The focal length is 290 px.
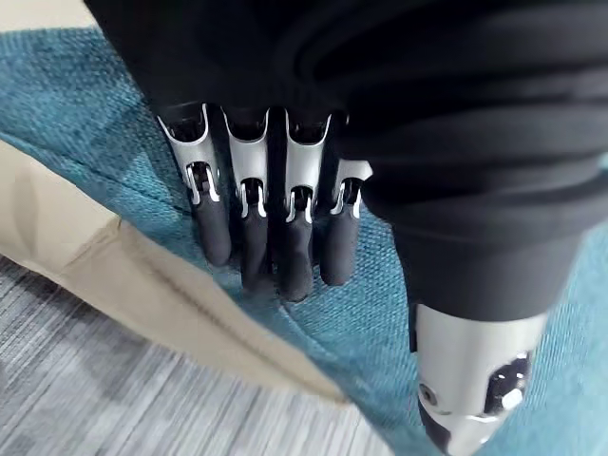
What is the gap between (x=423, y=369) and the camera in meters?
0.082

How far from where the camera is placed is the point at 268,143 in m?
0.104

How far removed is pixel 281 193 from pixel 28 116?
97 millimetres

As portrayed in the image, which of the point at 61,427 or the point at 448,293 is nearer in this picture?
the point at 448,293

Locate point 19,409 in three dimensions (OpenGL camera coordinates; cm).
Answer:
(-46.4, -27.4, -44.6)

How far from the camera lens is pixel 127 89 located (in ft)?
0.353

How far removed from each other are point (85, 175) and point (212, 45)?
0.085m

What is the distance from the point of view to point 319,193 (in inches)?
4.46

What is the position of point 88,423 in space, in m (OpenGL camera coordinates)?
(-0.394, -0.330, -0.506)

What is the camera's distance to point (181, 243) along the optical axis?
0.128 metres

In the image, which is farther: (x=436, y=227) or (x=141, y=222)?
(x=141, y=222)

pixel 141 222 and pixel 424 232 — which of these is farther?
pixel 141 222

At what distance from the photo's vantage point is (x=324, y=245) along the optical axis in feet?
0.385

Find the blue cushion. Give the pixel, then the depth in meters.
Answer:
[85, 113], 0.107 meters

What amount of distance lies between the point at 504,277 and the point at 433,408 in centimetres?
4.5

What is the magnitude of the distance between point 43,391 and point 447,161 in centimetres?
68.2

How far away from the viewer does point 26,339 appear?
0.465m

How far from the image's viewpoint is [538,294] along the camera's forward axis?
0.206ft
